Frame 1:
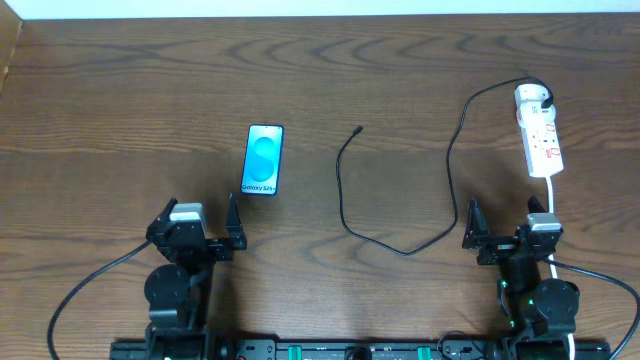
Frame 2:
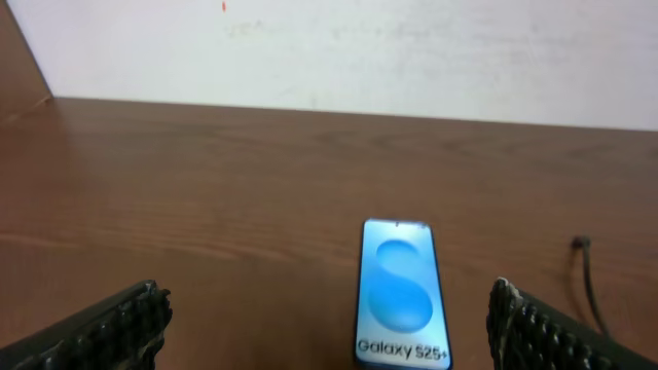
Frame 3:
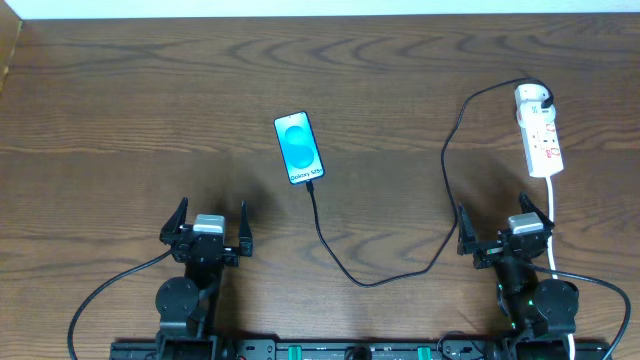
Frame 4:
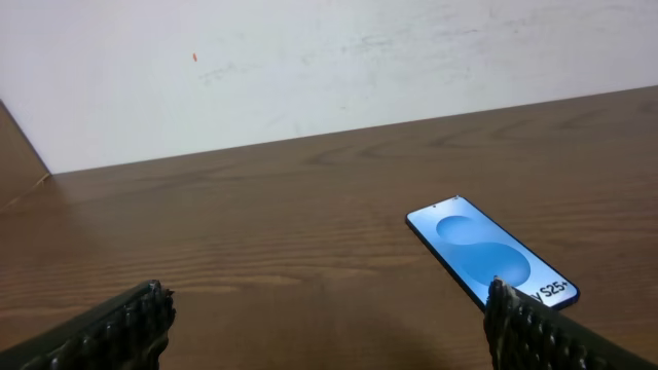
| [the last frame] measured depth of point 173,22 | 515 mm |
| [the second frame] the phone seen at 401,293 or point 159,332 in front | point 159,332 |
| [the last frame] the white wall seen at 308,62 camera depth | 550 mm |
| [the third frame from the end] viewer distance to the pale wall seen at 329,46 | 541 mm |
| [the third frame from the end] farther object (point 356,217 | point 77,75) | point 77,75 |
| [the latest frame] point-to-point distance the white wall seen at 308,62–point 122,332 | 531 mm |
